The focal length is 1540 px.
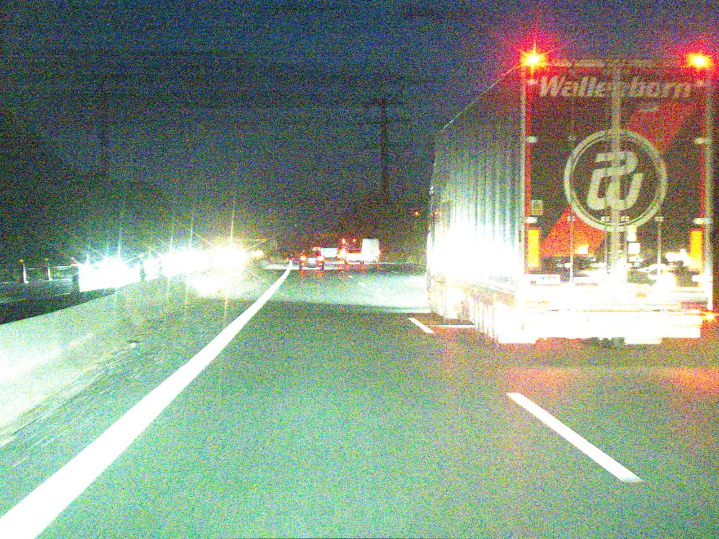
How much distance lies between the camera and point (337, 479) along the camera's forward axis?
10443mm

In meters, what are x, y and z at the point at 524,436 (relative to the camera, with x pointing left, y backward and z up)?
(-1.37, -12.81, -1.38)

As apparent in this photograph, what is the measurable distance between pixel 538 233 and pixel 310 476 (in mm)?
9577

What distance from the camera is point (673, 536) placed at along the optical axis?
27.5 ft

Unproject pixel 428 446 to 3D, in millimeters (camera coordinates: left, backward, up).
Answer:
(-543, -12210, -1395)

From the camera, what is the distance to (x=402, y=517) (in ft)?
29.3

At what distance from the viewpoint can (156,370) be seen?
1947 cm

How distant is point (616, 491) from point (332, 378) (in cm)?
886

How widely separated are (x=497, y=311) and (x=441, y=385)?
7.42m

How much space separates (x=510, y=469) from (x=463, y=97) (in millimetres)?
8956

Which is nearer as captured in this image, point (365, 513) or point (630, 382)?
point (365, 513)

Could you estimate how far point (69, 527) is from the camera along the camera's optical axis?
849cm

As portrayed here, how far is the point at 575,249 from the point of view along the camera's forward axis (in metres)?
19.2

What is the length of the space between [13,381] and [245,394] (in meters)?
3.21

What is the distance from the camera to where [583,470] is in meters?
10.9

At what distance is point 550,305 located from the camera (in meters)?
19.1

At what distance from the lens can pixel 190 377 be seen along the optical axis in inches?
734

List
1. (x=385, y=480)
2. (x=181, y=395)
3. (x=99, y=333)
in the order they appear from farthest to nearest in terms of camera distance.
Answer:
(x=99, y=333) > (x=181, y=395) > (x=385, y=480)

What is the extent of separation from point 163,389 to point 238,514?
820cm

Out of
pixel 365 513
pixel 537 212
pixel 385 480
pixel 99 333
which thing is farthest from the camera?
pixel 99 333

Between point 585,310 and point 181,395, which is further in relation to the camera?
point 585,310

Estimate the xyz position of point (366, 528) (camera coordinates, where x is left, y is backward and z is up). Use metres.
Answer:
(-0.04, -8.56, -1.43)
